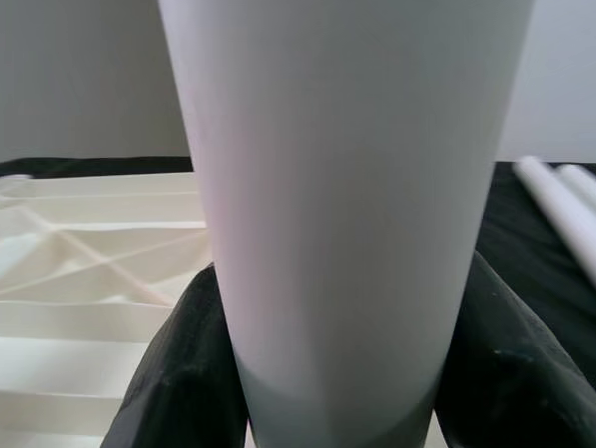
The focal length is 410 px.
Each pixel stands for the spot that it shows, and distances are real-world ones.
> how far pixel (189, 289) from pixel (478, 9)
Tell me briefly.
The distance separating pixel (189, 289) and pixel (478, 9) is roughly 6.1 cm.
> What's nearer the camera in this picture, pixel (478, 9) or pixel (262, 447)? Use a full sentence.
Of pixel (478, 9) and pixel (262, 447), the camera is closer to pixel (478, 9).
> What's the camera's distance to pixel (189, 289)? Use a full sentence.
The estimated depth of pixel (189, 289) from the camera is 7.4 cm.
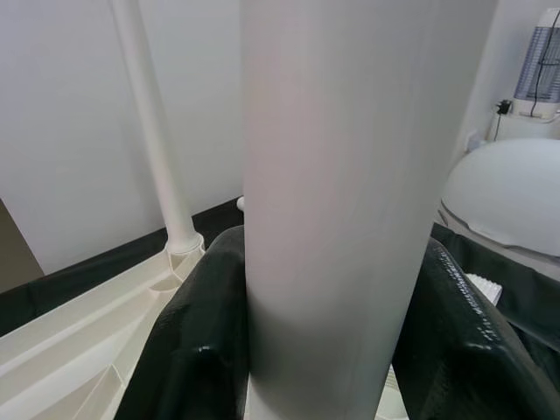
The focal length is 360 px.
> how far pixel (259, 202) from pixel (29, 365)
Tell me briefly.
The distance separating pixel (259, 202) and pixel (29, 365) is roughly 48.3 cm.
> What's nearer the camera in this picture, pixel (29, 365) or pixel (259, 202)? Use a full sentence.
Of pixel (29, 365) and pixel (259, 202), the camera is closer to pixel (259, 202).
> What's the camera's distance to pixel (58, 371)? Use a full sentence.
The estimated depth of pixel (58, 371) from the camera is 39.7 cm.
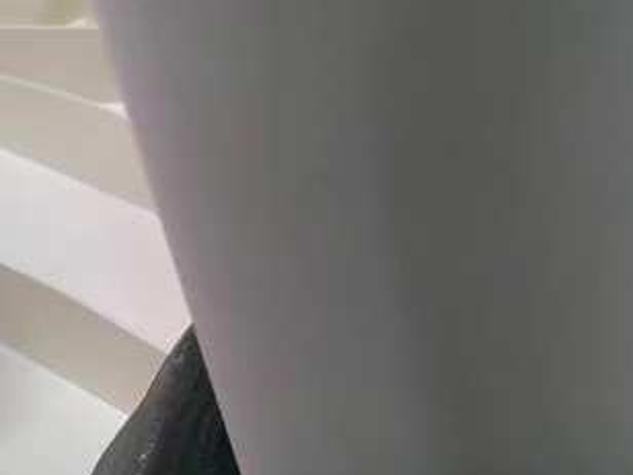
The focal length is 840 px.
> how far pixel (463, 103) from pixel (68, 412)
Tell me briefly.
The distance separating pixel (463, 103) and pixel (68, 412) is roughly 21.9 cm.
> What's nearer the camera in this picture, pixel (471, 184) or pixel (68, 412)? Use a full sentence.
Of pixel (471, 184) and pixel (68, 412), the camera is closer to pixel (471, 184).
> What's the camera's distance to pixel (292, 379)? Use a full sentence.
The estimated depth of pixel (292, 379) from the camera is 5.6 cm.
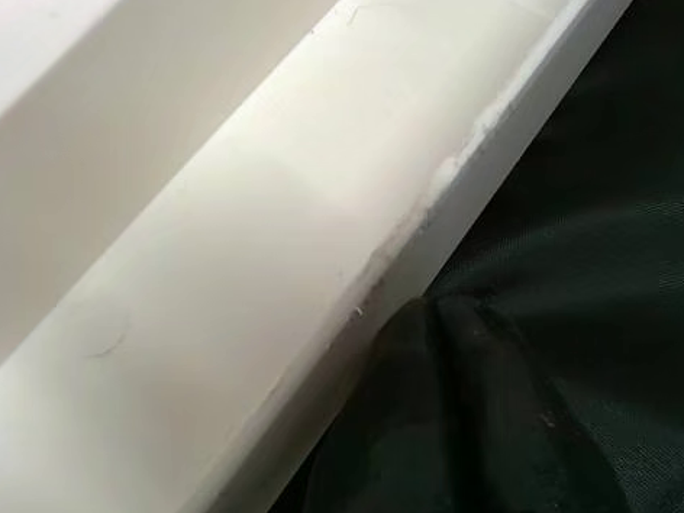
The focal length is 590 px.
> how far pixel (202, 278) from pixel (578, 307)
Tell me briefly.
The distance separating pixel (202, 278) and pixel (578, 307) is roughly 8.3 cm.
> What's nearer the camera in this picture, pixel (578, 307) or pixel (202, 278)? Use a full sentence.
Of pixel (578, 307) and pixel (202, 278), the camera is closer to pixel (578, 307).
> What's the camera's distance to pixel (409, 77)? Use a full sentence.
The estimated depth of pixel (409, 77) from the camera is 15.5 cm.
